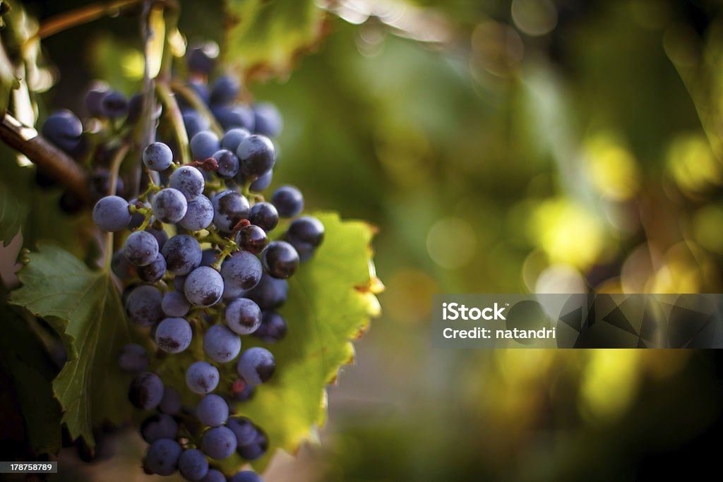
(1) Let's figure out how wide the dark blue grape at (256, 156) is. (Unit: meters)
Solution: 0.014 m
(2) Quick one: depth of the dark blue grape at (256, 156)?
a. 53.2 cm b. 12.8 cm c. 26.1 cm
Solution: c
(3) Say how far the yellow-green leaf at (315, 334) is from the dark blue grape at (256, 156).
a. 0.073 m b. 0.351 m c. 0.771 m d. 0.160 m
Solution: a
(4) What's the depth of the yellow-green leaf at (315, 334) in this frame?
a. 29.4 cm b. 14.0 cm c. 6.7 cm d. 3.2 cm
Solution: a
